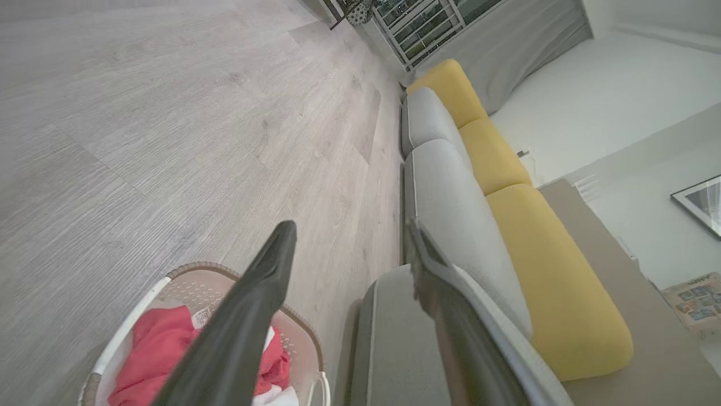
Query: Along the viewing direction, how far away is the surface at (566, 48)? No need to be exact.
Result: Around 327 centimeters.
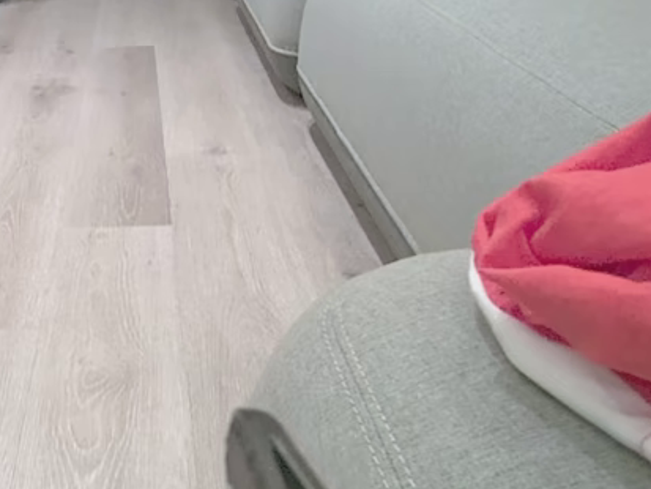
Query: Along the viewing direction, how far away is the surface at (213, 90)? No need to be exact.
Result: Around 194 centimeters.
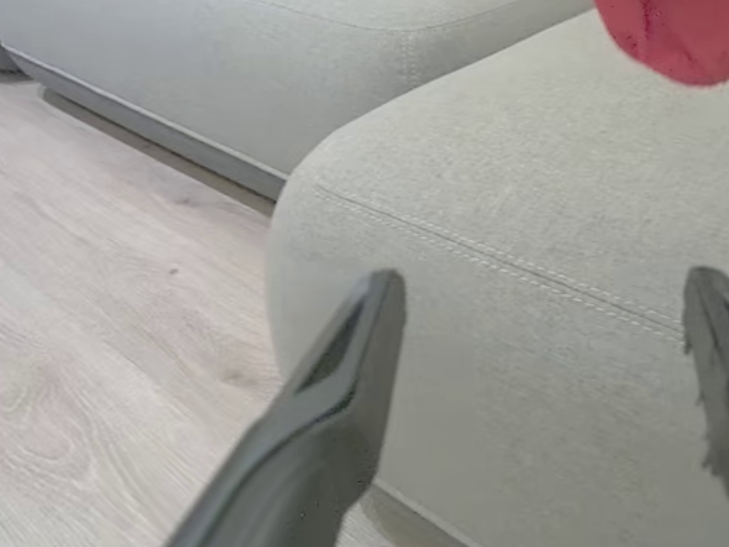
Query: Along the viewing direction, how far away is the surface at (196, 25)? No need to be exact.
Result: Around 103 centimeters.
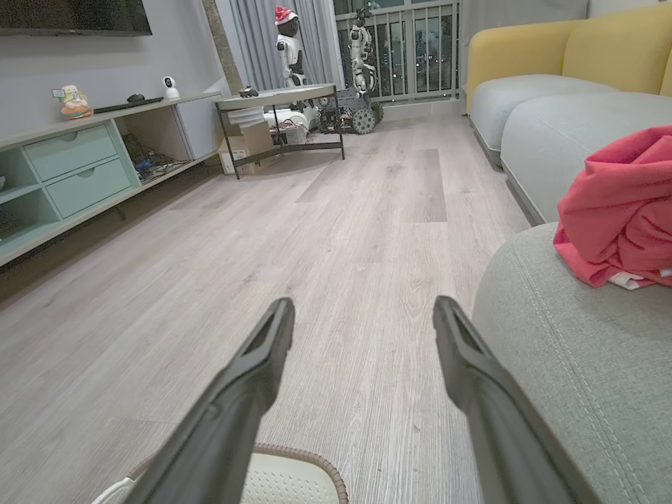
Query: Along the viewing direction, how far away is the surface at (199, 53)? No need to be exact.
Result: Around 287 centimeters.
